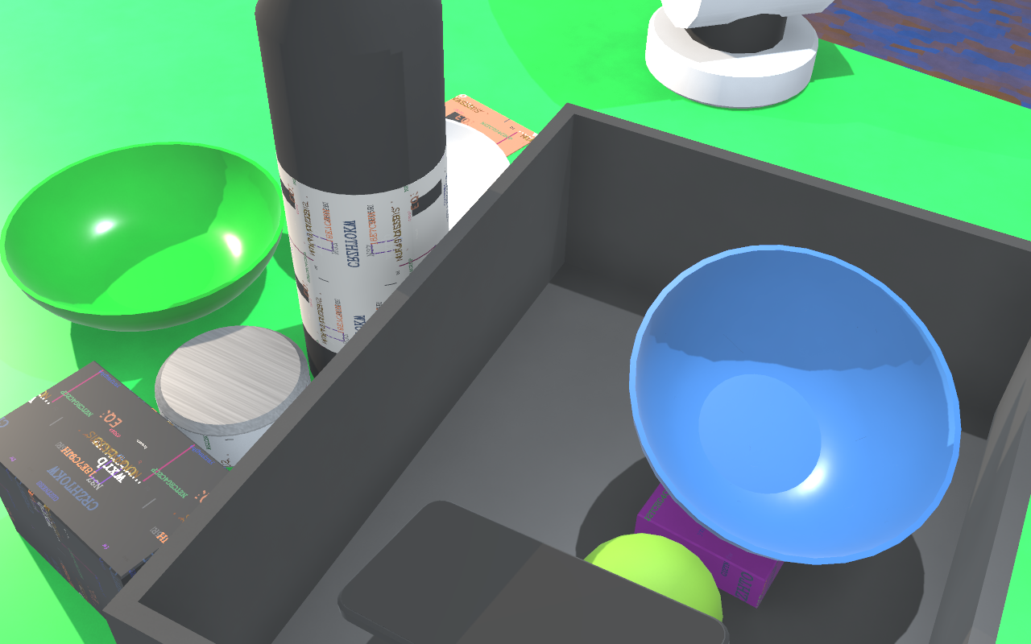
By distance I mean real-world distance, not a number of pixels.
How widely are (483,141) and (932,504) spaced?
0.404 m

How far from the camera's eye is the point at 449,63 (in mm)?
937

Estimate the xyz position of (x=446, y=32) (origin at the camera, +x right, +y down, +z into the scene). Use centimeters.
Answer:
(-6.0, -25.3, 97.4)

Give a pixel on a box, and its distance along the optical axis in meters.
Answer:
(98, 480), 0.515 meters

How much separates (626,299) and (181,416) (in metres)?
0.288

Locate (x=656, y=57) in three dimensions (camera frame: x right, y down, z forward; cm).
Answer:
(11.5, -21.6, 90.9)

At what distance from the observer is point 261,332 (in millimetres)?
648

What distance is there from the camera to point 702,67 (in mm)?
876

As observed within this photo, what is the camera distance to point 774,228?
65.0 cm

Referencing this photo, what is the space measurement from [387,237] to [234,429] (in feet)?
0.441

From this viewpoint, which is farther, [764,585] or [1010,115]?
[1010,115]

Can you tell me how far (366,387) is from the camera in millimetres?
537

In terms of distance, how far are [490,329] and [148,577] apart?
28.4 centimetres

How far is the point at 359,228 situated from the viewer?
0.563 metres

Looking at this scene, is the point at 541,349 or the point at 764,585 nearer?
the point at 764,585

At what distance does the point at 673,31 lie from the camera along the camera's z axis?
912 millimetres

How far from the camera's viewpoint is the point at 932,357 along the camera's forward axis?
0.557m

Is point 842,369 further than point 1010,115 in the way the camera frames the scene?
No
